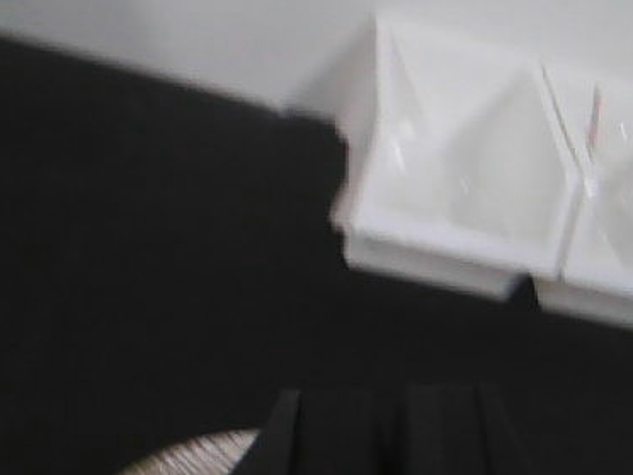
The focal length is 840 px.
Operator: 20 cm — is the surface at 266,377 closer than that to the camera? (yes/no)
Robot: no
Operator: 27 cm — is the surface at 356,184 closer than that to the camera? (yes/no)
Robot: no
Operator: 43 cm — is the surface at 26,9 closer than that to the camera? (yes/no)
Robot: no
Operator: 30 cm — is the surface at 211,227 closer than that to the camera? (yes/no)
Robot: no
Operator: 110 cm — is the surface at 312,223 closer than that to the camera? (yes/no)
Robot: yes
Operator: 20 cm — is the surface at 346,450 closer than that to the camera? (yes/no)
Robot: yes
